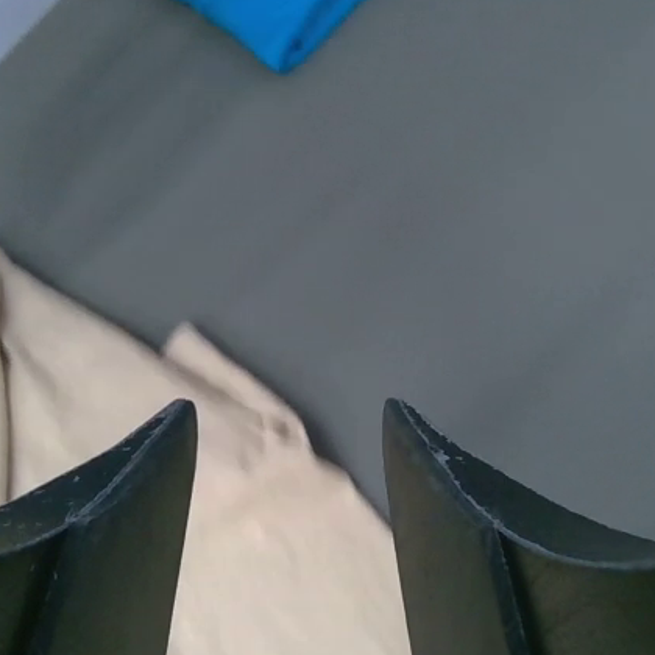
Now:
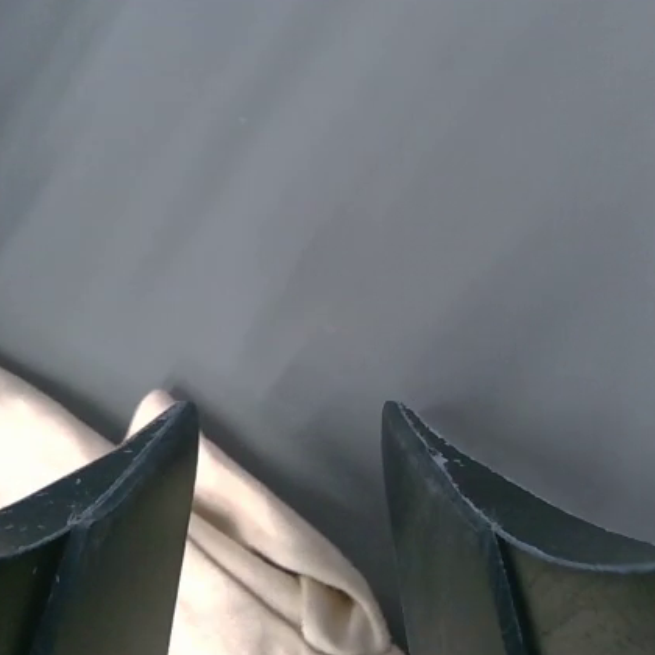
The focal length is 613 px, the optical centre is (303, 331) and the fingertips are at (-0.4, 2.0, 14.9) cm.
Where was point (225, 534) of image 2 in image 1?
[221, 396]
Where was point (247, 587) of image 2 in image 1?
[233, 421]
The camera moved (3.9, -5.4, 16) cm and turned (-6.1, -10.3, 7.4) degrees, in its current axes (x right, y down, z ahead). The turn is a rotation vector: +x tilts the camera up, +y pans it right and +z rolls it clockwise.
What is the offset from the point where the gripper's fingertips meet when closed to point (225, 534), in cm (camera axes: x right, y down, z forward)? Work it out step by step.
Same point in image 1: (221, 396)
Lens distortion: small
With the camera's turn undone = (221, 396) rotated by (6.1, 10.3, -7.4) degrees = (336, 333)
Disparity in y = 333 - 534 = -201 px
Pixels from centre = 333 - 331 = 2 px
Depth = (focal length * move down - pixels from centre * move ahead) / disparity = (613 * (-5.4) - 2 * 16) / (-201) = (-3310.2 - 32) / (-201) = -3342.2 / (-201) = 16.6 cm
Right of the camera = (x - centre x) * depth / focal length = (225 - 303) * 16.6 / 613 = -2.1 cm
Down from the camera = (y - centre y) * depth / focal length = (534 - 331) * 16.6 / 613 = 5.5 cm
From the fingertips = (right, down, depth) - fingertips = (-2.1, 5.5, 16.6) - (-0.4, 2.0, 14.9) = (-1.7, 3.5, 1.7) cm
Would closing now pinch that exact spot? no
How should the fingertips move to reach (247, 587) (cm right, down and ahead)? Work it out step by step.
Same point in image 1: (233, 421)
Lens distortion: small
With the camera's turn undone = (233, 421) rotated by (6.1, 10.3, -7.4) degrees = (351, 356)
Disparity in y = 356 - 587 = -231 px
Pixels from centre = 356 - 331 = 25 px
Depth = (focal length * move down - pixels from centre * move ahead) / disparity = (613 * (-5.4) - 25 * 16) / (-231) = (-3310.2 - 400) / (-231) = -3710.2 / (-231) = 16.1 cm
Right of the camera = (x - centre x) * depth / focal length = (247 - 303) * 16.1 / 613 = -1.5 cm
Down from the camera = (y - centre y) * depth / focal length = (587 - 331) * 16.1 / 613 = 6.7 cm
From the fingertips = (right, down, depth) - fingertips = (-1.5, 6.7, 16.1) - (-0.4, 2.0, 14.9) = (-1.1, 4.7, 1.2) cm
Would closing now pinch that exact spot? no
